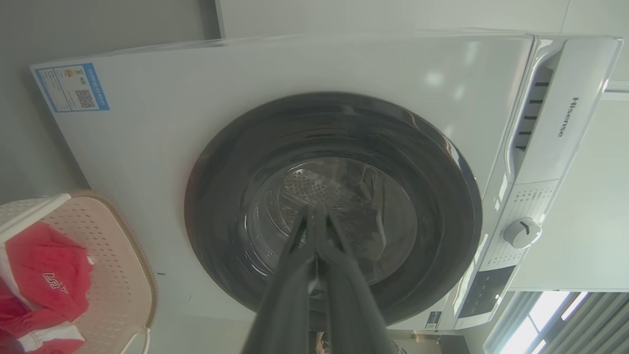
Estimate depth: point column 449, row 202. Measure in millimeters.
382 millimeters.
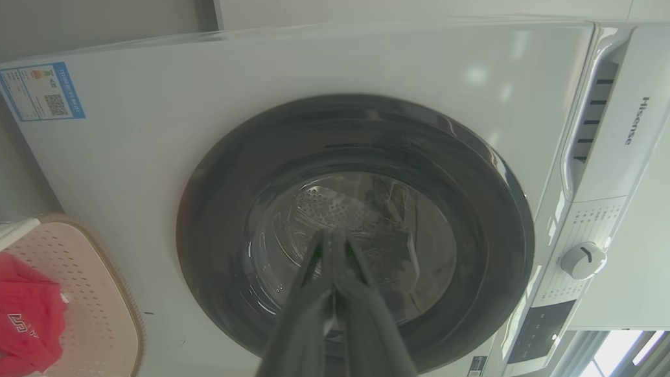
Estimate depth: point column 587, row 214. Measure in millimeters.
419 millimeters.
